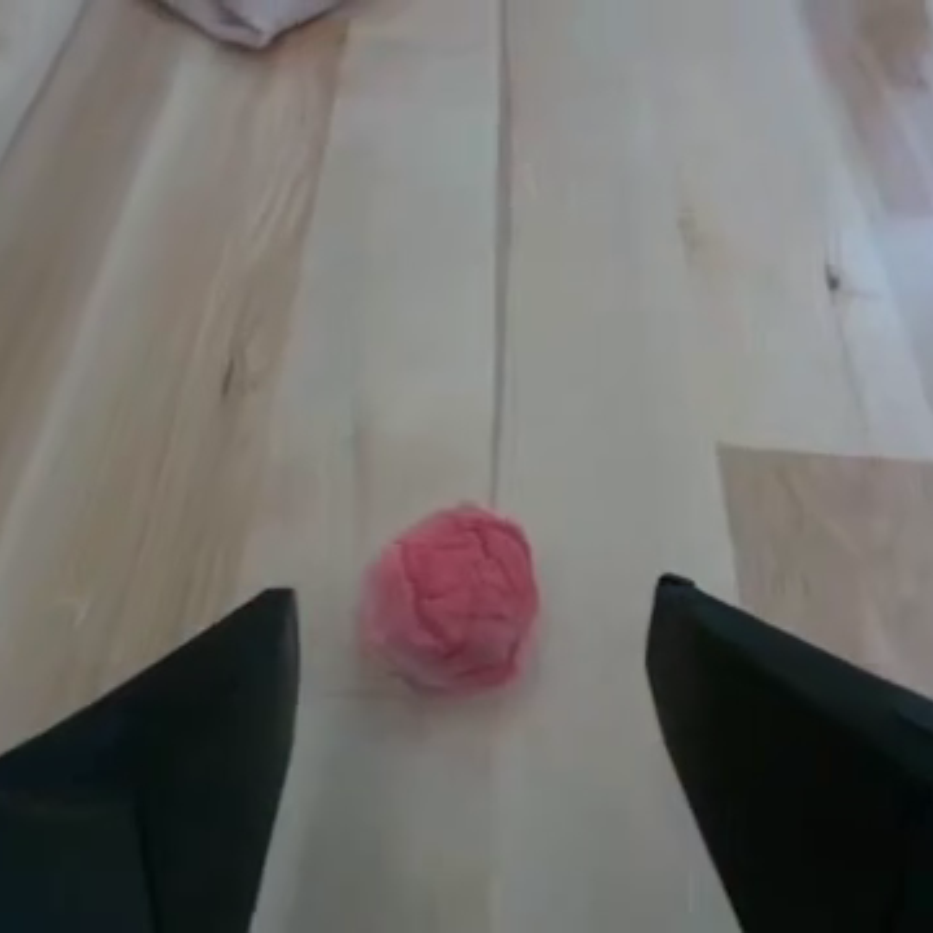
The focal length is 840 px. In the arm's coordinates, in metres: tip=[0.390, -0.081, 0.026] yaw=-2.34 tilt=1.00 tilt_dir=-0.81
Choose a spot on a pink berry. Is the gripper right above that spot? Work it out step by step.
Pink berry: pixel (454, 597)
Where the gripper would land: (445, 702)
Error right in the image ≈ 0.000 m
Error up in the image ≈ 0.011 m
Image right, in the arm's axes = (cos(yaw), sin(yaw)) = (cos(-2.34), sin(-2.34)) = (-0.696, -0.718)
Image up, in the arm's axes = (-sin(yaw), cos(yaw)) = (0.718, -0.696)
Move = error right × image right + error up × image up = 0.000 × (-0.696, -0.718) + 0.011 × (0.718, -0.696) = (0.008, -0.008) m
Target = tip + move = (0.390, -0.081) + (0.008, -0.008) = (0.398, -0.089) m
Distance to move = √(0.008² + (-0.008)²) = 0.011 m
Lined up (within 0.02 m)? 0.011 < 0.02, so yes
